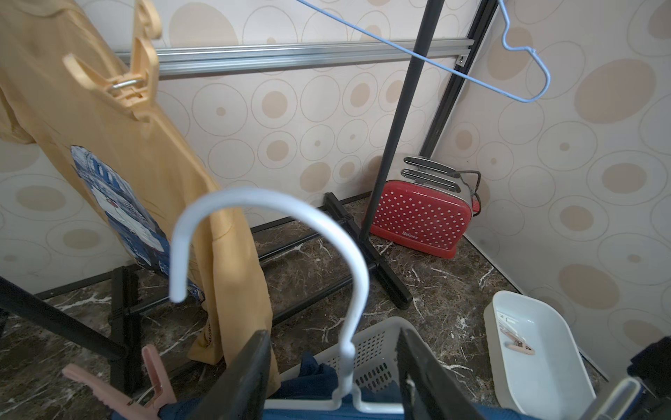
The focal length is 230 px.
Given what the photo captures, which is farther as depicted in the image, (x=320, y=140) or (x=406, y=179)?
(x=320, y=140)

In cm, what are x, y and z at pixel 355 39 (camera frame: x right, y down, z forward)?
(4.9, -34.2, 50.4)

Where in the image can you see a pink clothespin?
[124, 405]

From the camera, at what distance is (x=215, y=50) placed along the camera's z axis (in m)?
0.39

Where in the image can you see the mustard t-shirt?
(144,146)

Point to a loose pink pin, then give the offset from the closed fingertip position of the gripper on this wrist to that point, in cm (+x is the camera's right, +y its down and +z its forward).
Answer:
[520, 345], offset (43.0, 24.2, 44.3)

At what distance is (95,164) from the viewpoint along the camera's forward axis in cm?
24.6

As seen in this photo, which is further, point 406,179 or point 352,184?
point 352,184

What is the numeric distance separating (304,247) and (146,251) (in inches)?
14.38

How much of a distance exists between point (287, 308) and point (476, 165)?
676 millimetres

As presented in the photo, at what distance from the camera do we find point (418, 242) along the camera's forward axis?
0.67 m

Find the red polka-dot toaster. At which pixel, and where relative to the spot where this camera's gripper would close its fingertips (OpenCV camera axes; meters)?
(417,218), offset (0.223, -0.028, 0.526)

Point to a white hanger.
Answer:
(254, 203)

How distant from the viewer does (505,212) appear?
27.14 inches

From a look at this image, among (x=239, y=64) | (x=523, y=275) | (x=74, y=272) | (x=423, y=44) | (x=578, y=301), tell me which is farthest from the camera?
(x=523, y=275)

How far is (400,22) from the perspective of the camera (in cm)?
52.6

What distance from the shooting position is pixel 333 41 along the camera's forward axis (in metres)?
0.49

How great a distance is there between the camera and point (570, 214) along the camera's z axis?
1.826ft

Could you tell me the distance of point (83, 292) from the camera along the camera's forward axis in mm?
527

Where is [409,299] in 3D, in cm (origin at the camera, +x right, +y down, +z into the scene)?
(18.0, 19.8, 55.5)

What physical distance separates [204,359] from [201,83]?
474 millimetres

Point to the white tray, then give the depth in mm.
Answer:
(544, 382), 499 mm

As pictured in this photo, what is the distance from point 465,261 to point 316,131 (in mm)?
551
